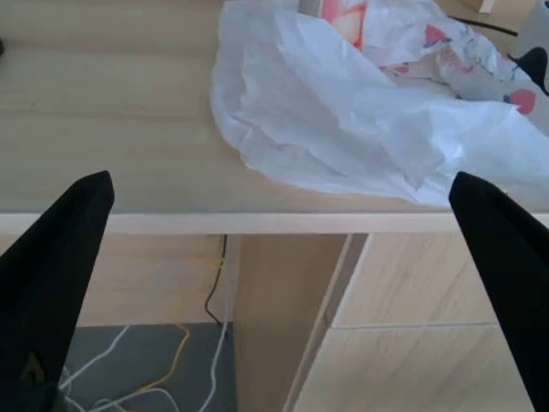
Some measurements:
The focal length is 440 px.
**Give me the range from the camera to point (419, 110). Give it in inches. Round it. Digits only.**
9

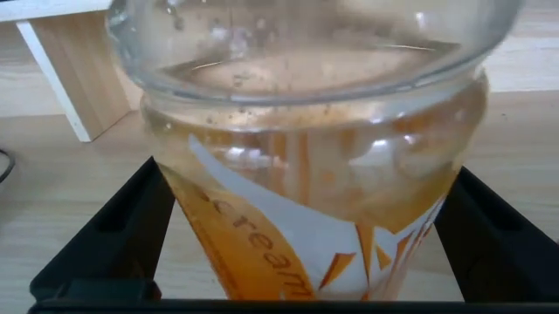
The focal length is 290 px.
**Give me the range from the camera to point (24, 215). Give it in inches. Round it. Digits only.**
11

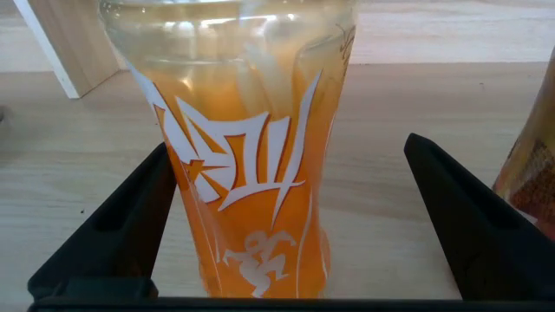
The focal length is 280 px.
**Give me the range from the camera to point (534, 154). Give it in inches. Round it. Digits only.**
4

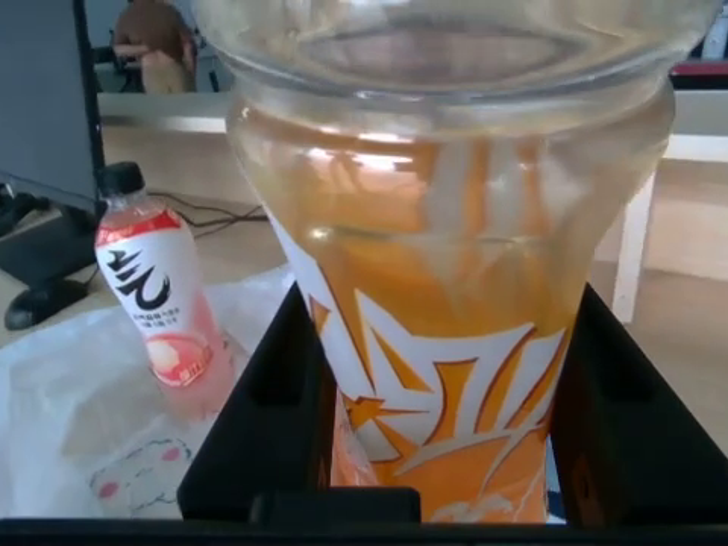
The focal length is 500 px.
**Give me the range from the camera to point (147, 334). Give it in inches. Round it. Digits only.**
15

